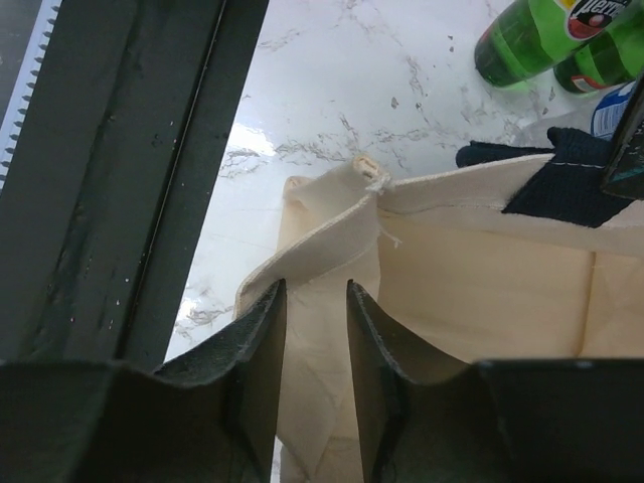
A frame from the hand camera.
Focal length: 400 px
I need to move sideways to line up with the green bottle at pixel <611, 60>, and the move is 27.7 centimeters to the right.
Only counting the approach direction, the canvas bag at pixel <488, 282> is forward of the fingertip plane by 13.0 centimeters.
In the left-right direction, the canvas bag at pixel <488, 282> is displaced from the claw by 16.2 centimeters to the right.
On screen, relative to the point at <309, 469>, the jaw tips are higher.
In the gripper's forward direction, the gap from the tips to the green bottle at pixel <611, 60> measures 28.4 centimeters.
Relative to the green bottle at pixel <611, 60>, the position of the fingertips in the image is lower.
